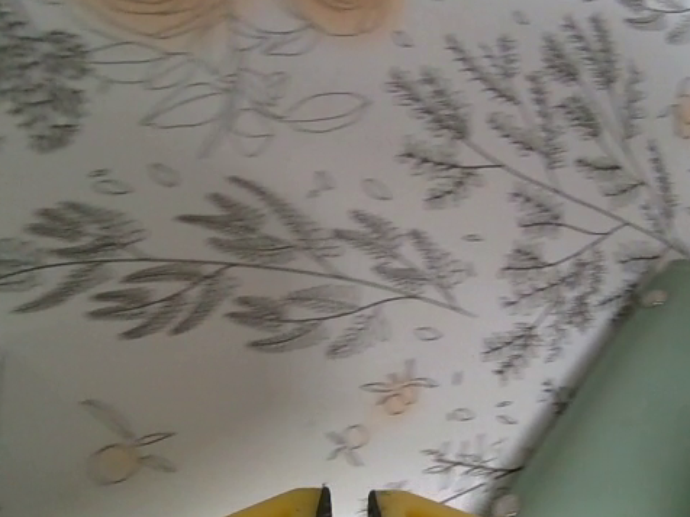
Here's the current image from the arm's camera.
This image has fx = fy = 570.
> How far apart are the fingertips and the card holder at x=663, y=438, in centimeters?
roughly 10.9 centimeters
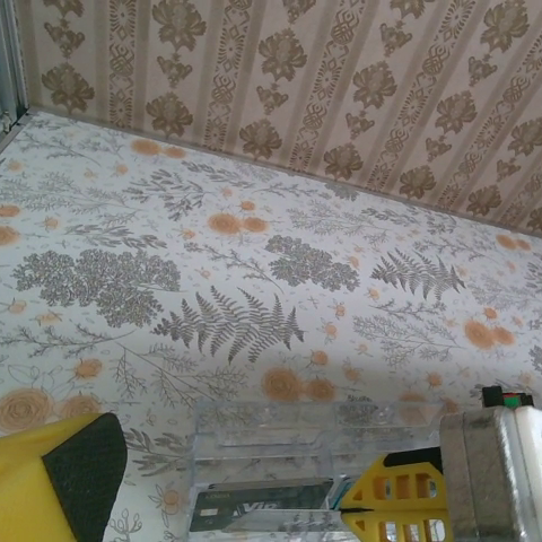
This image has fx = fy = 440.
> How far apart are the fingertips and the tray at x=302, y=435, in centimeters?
roughly 33.7 centimeters
